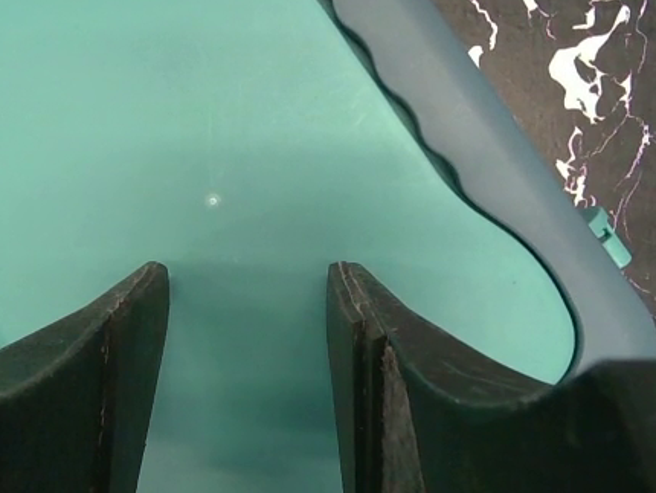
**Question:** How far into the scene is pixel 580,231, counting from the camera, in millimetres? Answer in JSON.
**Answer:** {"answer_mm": 154}

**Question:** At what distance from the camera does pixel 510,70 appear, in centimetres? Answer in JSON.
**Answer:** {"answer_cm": 29.9}

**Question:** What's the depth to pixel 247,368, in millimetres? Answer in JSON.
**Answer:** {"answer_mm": 155}

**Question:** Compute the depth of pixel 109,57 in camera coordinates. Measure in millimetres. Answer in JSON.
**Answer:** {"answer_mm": 148}

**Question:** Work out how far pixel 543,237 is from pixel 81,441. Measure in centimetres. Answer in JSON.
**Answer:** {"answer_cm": 11.7}

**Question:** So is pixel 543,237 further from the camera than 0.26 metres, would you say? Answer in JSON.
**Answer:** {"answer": false}

